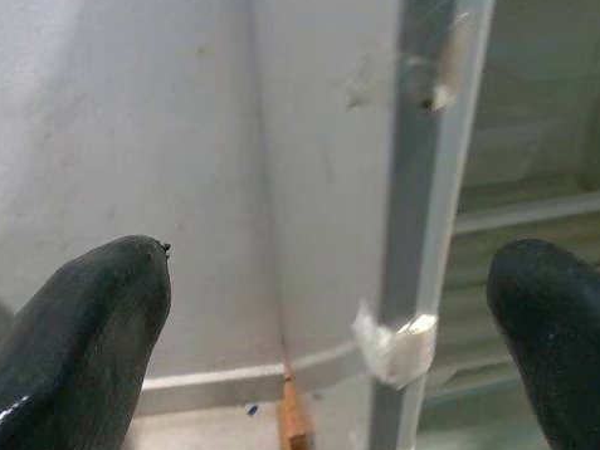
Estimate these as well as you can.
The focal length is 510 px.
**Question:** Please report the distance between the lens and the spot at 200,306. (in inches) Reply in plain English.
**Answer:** The distance between the lens and the spot at 200,306 is 31.5 inches.

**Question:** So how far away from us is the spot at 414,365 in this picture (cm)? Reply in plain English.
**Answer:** In camera coordinates, the spot at 414,365 has a depth of 24.4 centimeters.

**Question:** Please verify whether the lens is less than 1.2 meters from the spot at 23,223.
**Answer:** Yes.

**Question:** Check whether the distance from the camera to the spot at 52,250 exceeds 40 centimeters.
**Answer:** Yes.

